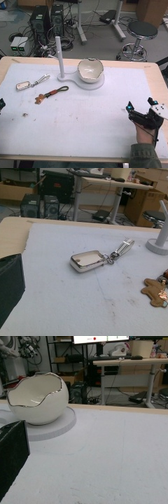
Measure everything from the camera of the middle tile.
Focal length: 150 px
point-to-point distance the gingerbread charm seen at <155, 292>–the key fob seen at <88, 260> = 4.8 inches
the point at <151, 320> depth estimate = 8.2 inches
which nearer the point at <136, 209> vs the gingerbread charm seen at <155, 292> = the gingerbread charm seen at <155, 292>
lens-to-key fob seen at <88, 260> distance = 11.1 inches
